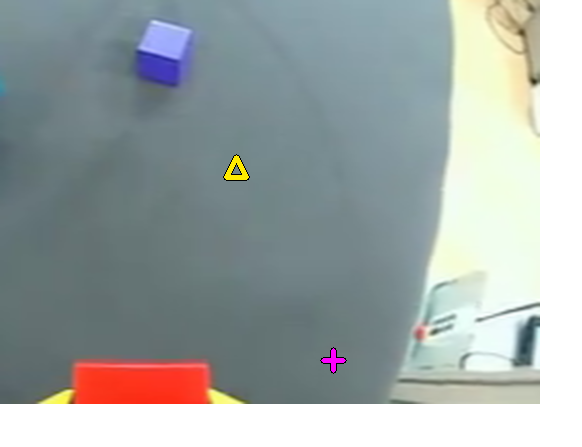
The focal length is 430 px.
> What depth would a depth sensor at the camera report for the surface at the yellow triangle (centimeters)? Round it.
Relative to the camera, the surface at the yellow triangle sits at a depth of 28cm.
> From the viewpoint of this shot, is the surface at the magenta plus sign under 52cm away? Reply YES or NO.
YES.
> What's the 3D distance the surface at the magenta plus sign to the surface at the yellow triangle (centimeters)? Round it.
The distance from the surface at the magenta plus sign to the surface at the yellow triangle is 14cm.
